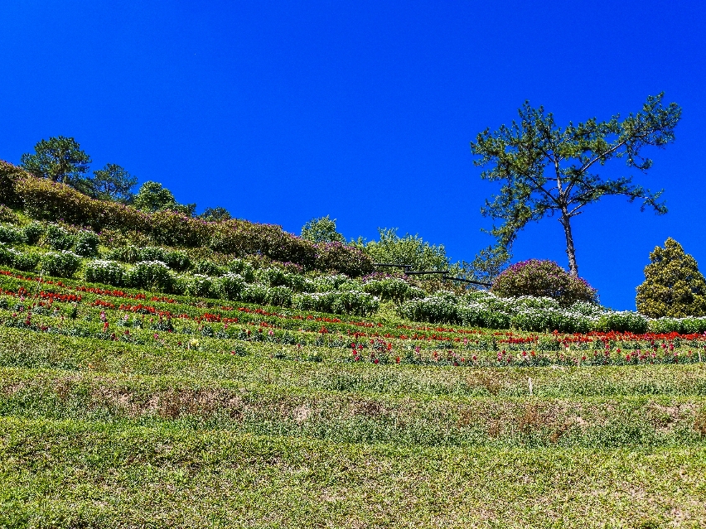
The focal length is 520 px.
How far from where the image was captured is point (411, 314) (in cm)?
1998

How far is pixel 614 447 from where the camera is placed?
8091 mm

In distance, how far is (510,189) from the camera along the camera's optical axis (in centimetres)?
3821

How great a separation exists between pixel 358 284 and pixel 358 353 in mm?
9943

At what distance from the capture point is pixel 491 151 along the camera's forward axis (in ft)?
127

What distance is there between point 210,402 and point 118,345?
12.7 ft

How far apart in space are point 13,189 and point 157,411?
23757 millimetres

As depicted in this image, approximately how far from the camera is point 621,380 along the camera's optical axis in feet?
36.3

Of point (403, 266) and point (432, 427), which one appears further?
point (403, 266)

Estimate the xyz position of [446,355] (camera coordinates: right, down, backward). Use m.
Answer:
(2.34, 2.29, -12.97)

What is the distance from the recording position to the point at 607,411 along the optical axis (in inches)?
356

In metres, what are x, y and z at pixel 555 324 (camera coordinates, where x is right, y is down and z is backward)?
(7.69, 2.30, -19.48)

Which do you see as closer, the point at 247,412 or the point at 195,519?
the point at 195,519

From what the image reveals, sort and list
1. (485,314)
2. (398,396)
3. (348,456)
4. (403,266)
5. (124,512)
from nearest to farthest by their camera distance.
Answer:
1. (124,512)
2. (348,456)
3. (398,396)
4. (485,314)
5. (403,266)

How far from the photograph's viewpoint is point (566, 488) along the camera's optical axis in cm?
682

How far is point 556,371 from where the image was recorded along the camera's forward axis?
38.9 ft

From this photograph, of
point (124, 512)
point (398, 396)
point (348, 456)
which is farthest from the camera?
point (398, 396)

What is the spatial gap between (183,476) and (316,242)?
2341 cm

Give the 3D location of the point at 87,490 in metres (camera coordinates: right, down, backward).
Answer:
(-3.22, 2.74, -6.37)

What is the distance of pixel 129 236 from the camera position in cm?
2647

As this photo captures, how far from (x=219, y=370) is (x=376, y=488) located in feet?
16.3

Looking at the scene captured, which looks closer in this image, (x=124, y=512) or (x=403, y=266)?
(x=124, y=512)

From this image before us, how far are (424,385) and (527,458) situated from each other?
3.31 m
